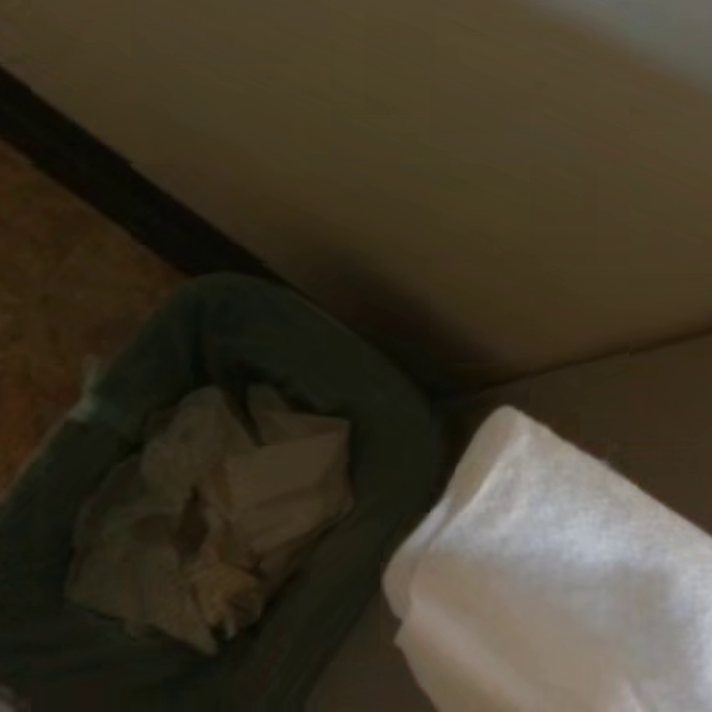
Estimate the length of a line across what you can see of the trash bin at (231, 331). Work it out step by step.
Real size ≈ 27.3 cm
Edges: (56, 429), (343, 633)
Size in pixels = √((343 - 56)² + (633 - 429)²) = 352 px
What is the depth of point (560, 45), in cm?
39.2
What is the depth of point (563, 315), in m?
0.62
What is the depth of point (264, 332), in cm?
80.6
